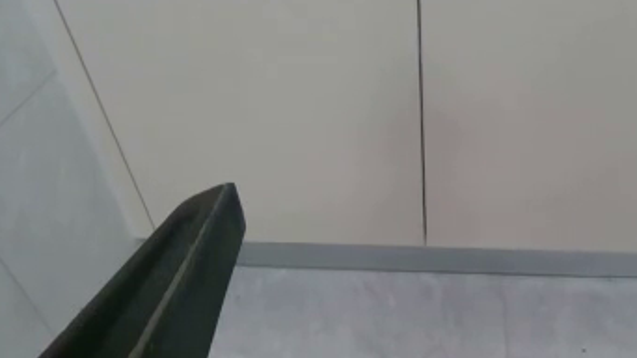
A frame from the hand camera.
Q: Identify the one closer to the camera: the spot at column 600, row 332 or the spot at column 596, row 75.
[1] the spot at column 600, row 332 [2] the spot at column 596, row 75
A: [2]
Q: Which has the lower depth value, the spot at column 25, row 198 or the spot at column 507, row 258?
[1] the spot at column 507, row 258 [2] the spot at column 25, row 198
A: [2]
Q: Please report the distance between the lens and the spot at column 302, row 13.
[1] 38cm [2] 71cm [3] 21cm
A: [2]
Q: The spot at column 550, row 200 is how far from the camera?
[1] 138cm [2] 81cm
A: [2]
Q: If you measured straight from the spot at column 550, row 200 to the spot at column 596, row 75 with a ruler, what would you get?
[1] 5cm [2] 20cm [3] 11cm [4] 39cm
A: [2]
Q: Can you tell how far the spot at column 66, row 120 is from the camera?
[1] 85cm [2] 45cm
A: [1]
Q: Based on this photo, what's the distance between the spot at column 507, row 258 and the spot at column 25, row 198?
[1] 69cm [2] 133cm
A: [1]
